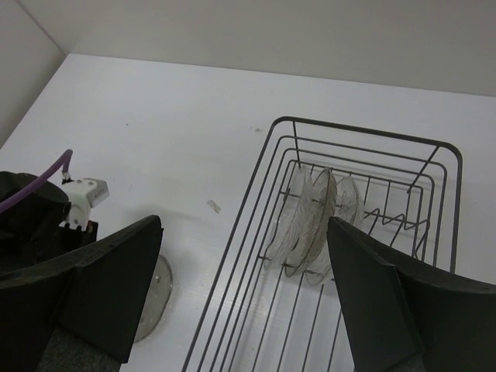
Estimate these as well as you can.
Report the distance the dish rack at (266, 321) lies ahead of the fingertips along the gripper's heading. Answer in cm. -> 4.6 cm
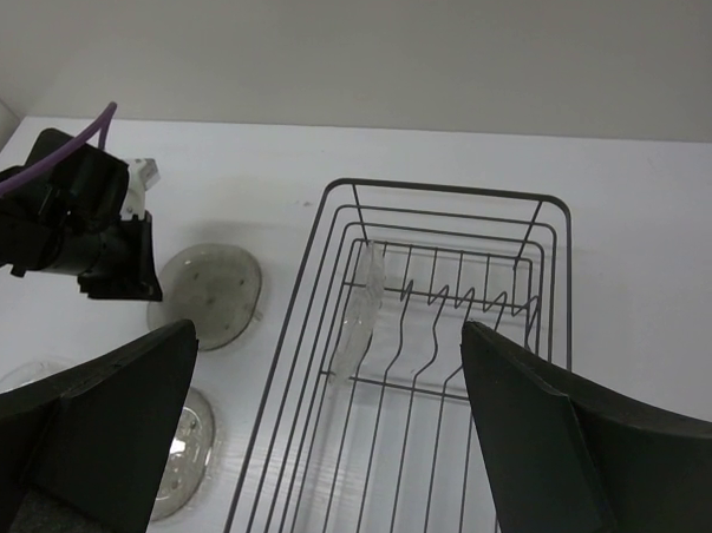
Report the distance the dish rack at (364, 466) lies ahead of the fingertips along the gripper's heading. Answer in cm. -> 6.8 cm
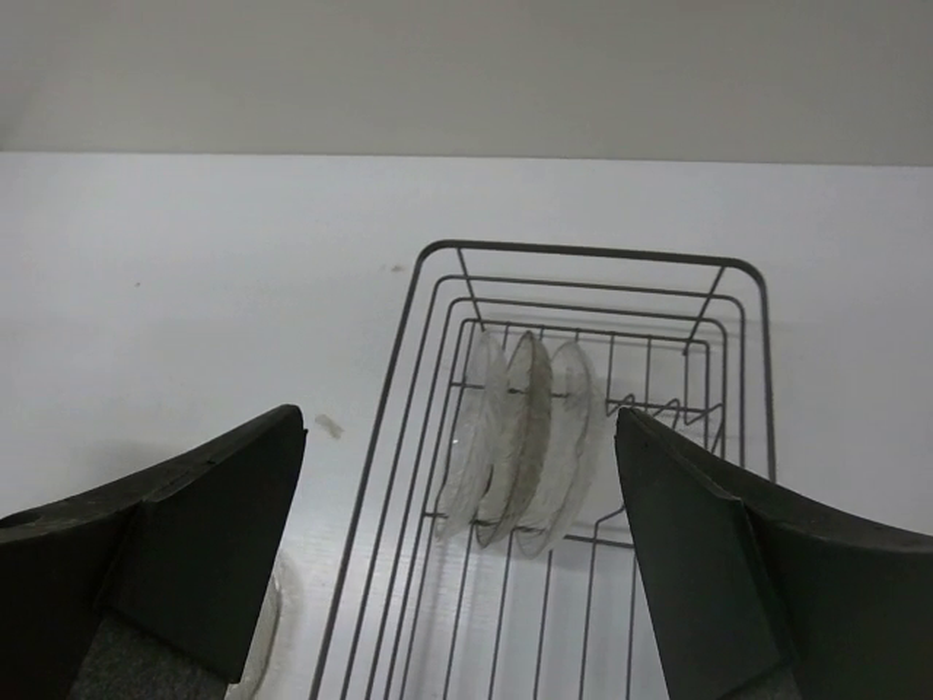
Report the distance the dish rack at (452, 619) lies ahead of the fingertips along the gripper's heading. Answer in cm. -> 3.6 cm
